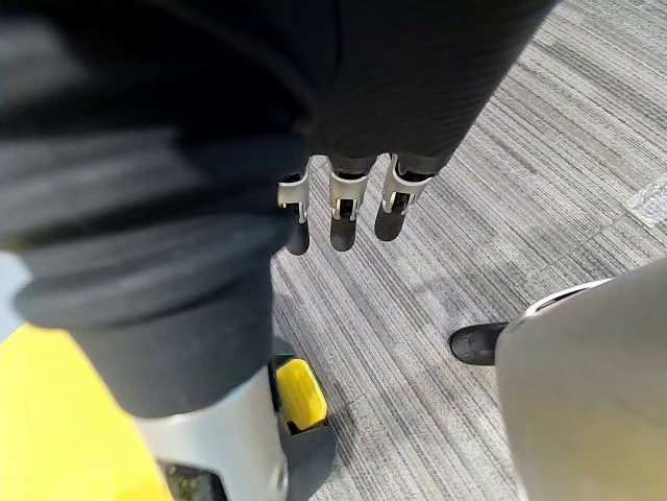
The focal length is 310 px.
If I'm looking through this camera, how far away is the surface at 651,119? Roughly 49.5 cm
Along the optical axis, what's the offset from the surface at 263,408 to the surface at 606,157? Roughly 44.4 cm
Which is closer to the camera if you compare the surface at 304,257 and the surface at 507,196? The surface at 507,196
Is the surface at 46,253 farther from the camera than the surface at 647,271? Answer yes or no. No
